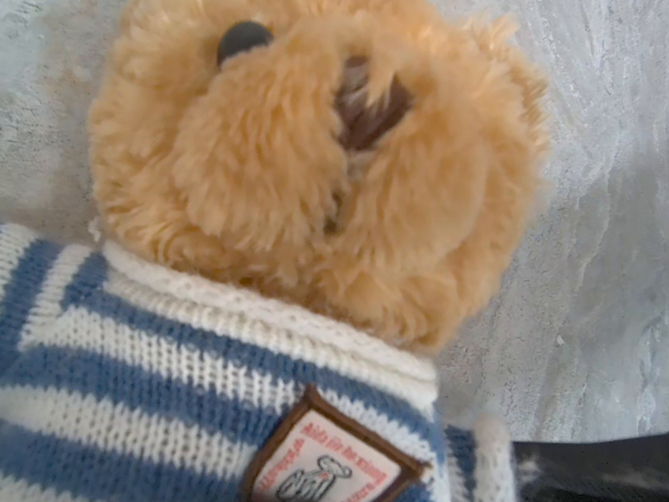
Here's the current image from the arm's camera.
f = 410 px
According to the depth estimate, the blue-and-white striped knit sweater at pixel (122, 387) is 8.0 cm from the camera.
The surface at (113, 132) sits 10.0 cm from the camera.
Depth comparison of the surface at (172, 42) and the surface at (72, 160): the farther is the surface at (72, 160).
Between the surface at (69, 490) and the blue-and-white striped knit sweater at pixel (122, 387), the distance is 2.1 cm.
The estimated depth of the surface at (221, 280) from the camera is 9.0 cm.
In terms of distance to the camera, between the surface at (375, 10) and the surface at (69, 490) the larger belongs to the surface at (375, 10).
